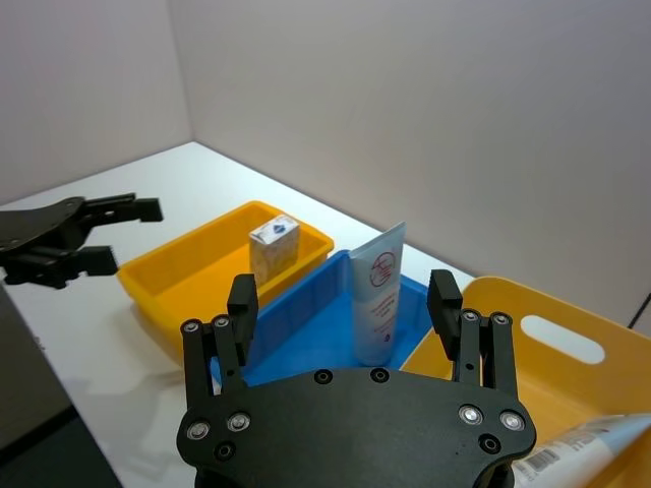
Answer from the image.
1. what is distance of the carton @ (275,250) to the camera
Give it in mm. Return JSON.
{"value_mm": 514}
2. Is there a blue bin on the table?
Yes, there is.
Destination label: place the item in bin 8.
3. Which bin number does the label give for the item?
Bin 8
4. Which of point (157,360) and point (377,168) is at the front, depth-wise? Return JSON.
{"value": "point (157,360)"}
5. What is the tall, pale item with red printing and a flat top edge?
A squeeze tube
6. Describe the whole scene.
A white table against pale walls holds several open plastic bins, with a small box and tubes placed in them. A black gripper reaches in from the bottom of the view, and another black gripper is visible at the left.
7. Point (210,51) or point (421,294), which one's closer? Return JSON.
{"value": "point (421,294)"}
